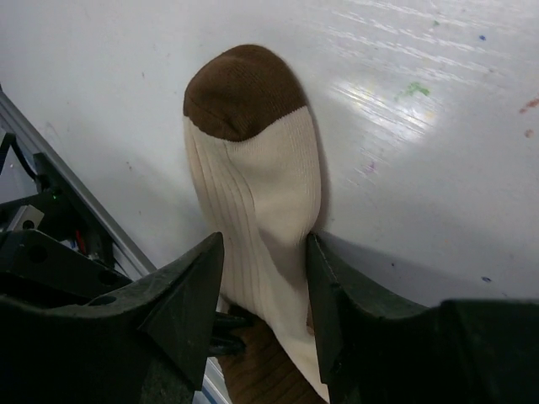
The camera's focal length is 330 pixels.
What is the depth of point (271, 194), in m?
0.147
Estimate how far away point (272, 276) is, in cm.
16.4
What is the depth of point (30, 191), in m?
0.556
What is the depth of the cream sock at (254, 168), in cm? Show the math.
Physical size ≈ 14.5 cm
Endpoints: (238, 46), (277, 339)
Size in pixels = sqrt((277 - 238)^2 + (339 - 46)^2) = 296 px
Distance from the camera = focal length * physical size / size in pixels = 330 * 14.5 / 296 = 16.2 cm
